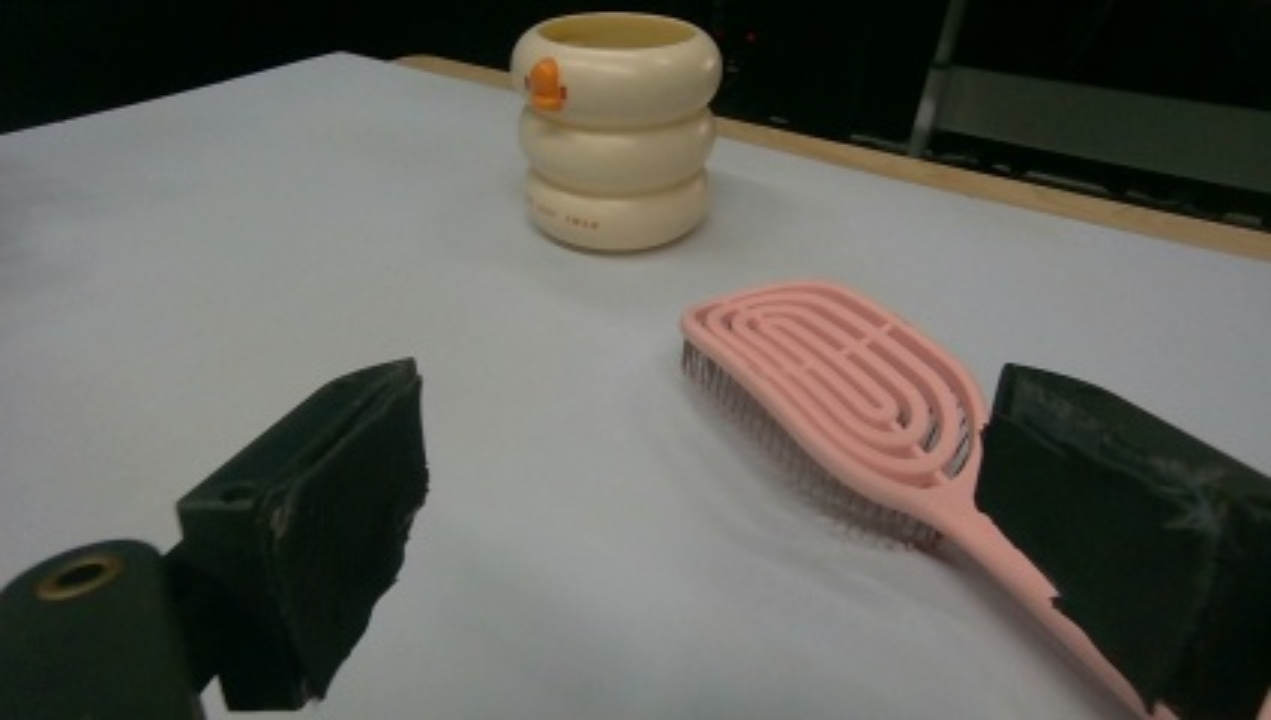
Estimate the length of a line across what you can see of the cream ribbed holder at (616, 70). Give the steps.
Physical size ≈ 9.6 cm
Opposite edges: (520, 132), (714, 132)
Size in the image = 714 − 520 = 194 px
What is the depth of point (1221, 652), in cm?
6.1
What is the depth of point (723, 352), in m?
0.224
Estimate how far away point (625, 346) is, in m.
0.279
